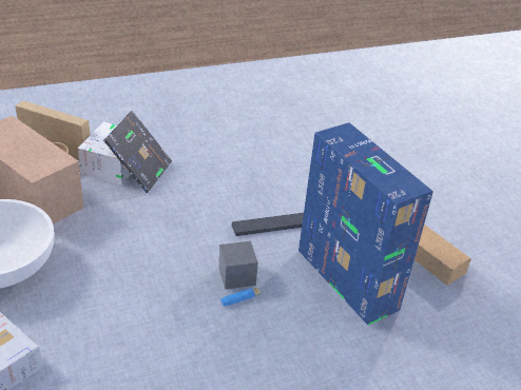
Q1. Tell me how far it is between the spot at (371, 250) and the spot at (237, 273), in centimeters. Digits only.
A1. 14.8

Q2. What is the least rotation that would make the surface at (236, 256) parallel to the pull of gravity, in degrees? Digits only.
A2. 90

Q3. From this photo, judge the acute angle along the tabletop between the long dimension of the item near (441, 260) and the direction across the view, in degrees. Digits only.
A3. 52

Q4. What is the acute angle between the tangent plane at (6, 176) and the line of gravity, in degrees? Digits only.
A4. 0

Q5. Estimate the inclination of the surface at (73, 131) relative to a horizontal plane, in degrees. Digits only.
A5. 90

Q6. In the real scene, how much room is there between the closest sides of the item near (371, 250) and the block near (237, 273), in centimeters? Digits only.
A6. 6.1

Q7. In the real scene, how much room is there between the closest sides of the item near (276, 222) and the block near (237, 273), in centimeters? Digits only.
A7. 4.7

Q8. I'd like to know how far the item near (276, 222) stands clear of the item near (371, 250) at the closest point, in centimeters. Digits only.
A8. 2.8

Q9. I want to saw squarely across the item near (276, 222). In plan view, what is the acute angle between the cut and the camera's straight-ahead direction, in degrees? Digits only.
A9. 16

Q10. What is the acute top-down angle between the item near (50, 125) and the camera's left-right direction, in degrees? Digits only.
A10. 23

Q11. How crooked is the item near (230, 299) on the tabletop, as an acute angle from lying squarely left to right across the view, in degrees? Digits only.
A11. 27

